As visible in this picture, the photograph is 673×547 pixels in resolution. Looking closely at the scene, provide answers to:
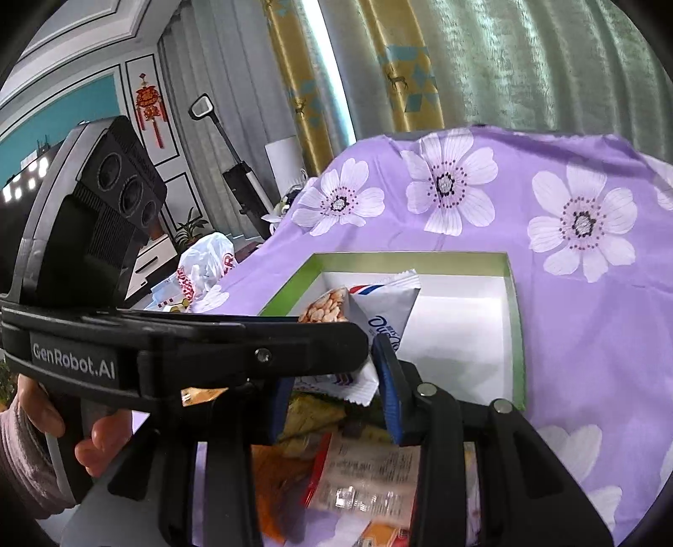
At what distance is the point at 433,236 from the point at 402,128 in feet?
2.056

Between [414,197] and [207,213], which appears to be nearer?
[414,197]

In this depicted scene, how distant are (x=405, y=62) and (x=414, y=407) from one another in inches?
41.09

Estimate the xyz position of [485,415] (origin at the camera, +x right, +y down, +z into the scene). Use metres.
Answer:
(0.046, 0.043, 0.062)

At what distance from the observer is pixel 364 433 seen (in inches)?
7.53

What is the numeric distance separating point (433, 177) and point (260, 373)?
1.737ft

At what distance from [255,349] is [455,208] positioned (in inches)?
20.36

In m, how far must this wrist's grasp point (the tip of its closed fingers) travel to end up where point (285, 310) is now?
0.209

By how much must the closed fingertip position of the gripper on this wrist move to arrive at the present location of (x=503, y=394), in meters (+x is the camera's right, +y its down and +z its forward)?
(0.155, 0.077, 0.059)

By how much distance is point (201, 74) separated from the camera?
1253 mm

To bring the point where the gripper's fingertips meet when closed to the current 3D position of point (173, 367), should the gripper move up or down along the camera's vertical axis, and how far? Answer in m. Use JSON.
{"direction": "up", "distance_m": 0.017}

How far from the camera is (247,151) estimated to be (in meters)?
1.471

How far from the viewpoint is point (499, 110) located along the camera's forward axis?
62.0 centimetres

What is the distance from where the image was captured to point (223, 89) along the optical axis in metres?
1.250

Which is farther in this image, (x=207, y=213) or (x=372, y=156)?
(x=207, y=213)

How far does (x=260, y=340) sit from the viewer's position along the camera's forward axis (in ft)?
0.229

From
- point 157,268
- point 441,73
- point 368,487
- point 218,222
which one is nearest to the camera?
point 368,487

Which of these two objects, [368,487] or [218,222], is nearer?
[368,487]

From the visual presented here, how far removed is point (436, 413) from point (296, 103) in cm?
133.4

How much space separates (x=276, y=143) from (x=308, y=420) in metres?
1.169

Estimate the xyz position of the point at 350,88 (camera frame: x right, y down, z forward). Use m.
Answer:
(0.051, -0.758, 0.855)

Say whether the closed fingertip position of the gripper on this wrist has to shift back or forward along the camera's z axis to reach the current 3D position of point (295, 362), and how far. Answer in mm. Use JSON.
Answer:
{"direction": "back", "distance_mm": 56}

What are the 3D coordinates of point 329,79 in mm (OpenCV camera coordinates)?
(-34, -827, 864)

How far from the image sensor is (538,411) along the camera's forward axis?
0.157m

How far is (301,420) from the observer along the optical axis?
181mm

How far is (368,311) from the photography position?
0.122 m

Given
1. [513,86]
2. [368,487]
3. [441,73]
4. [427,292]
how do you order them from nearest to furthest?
[368,487] < [427,292] < [513,86] < [441,73]
